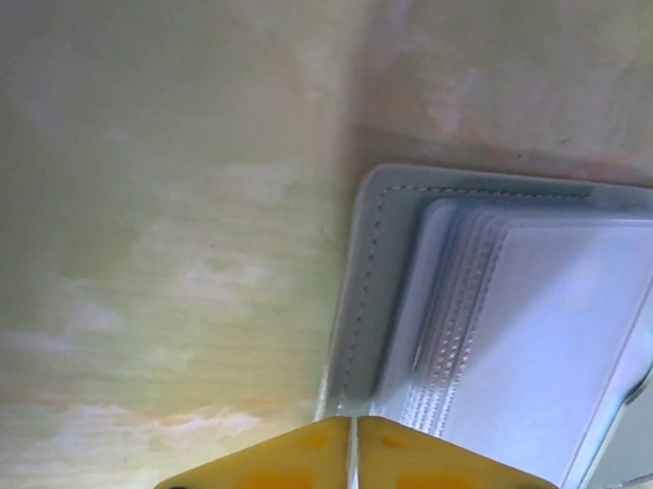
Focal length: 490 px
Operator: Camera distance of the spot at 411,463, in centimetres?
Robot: In camera coordinates, the spot at 411,463 has a depth of 7.0 centimetres.
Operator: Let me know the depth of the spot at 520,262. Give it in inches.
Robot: Looking through the camera, the spot at 520,262 is about 3.6 inches away.
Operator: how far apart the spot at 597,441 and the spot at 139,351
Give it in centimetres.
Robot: Measured point to point, the spot at 597,441 and the spot at 139,351 are 13.3 centimetres apart.
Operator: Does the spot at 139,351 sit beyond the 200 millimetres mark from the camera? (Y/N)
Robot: N
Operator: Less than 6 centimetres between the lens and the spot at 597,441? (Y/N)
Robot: N
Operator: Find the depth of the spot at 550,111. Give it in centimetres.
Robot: The depth of the spot at 550,111 is 9.6 centimetres.
